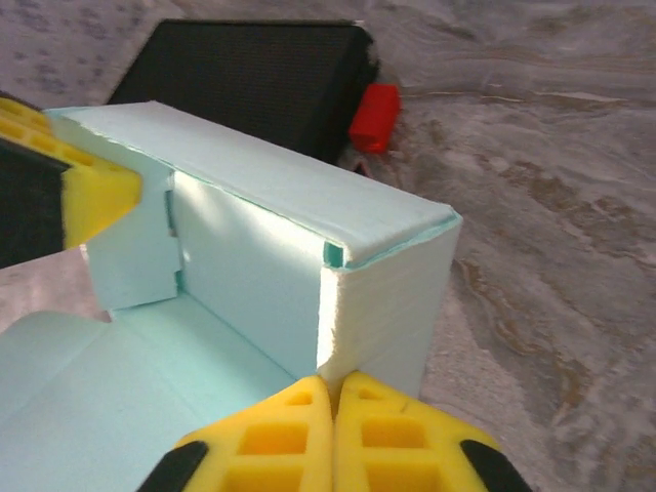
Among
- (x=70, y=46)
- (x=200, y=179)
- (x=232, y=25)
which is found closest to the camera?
(x=200, y=179)

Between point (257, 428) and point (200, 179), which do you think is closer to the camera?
point (257, 428)

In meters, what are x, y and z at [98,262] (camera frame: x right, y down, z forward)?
(-0.109, 0.008, 0.188)

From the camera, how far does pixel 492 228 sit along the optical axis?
0.328m

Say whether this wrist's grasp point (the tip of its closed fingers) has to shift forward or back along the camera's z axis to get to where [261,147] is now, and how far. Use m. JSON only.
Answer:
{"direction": "forward", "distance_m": 0.042}

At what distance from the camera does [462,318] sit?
1.014 ft

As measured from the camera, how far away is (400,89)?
417mm

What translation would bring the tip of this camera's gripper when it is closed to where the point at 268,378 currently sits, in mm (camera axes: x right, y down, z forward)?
(-28, 22, 79)

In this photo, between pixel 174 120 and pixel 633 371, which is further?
pixel 633 371

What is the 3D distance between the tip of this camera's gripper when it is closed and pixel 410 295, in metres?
0.031

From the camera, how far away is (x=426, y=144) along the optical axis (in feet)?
1.248

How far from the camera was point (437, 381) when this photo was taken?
0.297 m

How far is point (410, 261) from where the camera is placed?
9.1cm

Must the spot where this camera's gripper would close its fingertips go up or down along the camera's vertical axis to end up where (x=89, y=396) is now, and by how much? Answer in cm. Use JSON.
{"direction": "down", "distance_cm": 2.8}

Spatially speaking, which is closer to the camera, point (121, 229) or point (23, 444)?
point (23, 444)

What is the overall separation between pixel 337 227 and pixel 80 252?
0.498m

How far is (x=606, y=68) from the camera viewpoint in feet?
1.148

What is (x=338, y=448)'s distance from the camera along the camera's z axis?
0.203ft

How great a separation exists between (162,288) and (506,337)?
23.8 cm

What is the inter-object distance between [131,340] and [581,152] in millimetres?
355

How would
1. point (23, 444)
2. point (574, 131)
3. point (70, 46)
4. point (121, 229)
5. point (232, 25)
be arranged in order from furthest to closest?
point (70, 46)
point (232, 25)
point (574, 131)
point (121, 229)
point (23, 444)

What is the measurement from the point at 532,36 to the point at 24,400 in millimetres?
479

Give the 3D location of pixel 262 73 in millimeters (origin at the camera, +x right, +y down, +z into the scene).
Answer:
(-66, -172, 396)

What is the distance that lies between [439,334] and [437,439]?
258mm

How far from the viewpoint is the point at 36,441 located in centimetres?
15.5

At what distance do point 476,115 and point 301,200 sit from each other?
333 millimetres

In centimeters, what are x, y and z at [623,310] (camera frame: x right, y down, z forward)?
(20.5, 4.4, 27.6)
